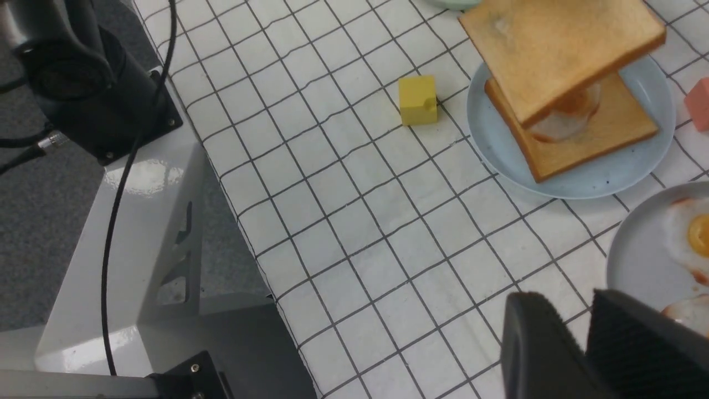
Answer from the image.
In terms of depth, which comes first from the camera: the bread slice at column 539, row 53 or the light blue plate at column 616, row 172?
the bread slice
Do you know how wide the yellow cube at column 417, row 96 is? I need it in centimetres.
approx. 3.5 cm
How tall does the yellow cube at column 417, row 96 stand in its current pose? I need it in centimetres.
approx. 3.4 cm
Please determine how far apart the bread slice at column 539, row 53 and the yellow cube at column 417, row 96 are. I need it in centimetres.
approx. 12.2 cm
